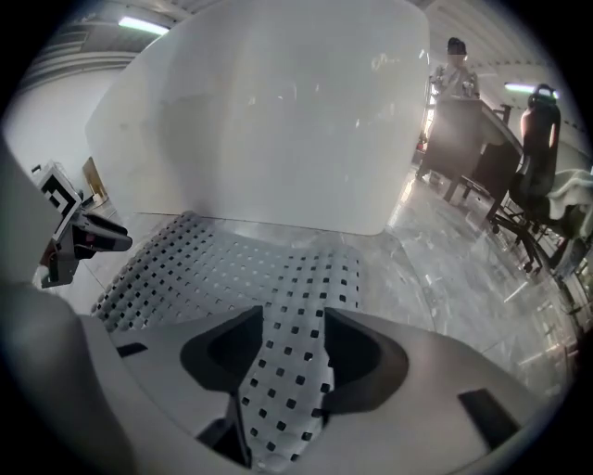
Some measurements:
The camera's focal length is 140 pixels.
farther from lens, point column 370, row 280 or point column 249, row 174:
point column 249, row 174
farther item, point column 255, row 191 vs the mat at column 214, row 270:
point column 255, row 191
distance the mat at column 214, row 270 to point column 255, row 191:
0.199 m
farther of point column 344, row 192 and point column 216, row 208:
point column 216, row 208
